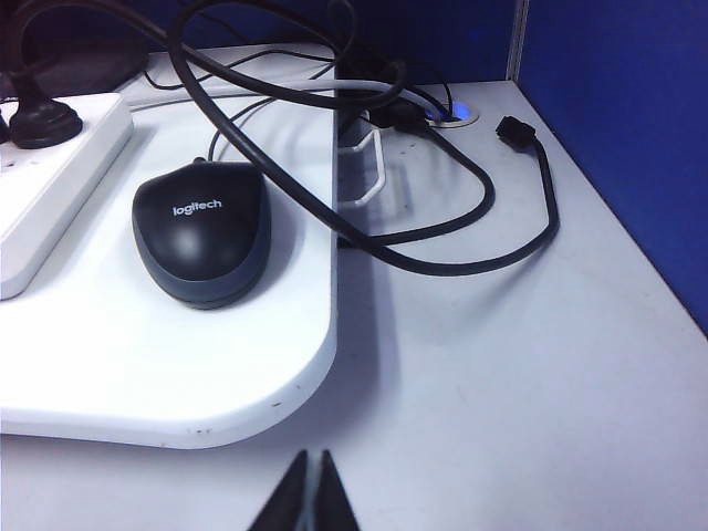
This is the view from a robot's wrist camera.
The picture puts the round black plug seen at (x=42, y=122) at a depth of 11.1 in.
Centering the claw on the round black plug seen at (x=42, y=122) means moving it 6.8 in left and 0.1 in up.
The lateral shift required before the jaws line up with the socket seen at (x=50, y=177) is 6.0 in left.
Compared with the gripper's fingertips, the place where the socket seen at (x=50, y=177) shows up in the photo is higher.
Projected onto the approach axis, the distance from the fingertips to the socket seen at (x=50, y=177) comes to 6.9 in.
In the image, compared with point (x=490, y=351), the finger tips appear lower.
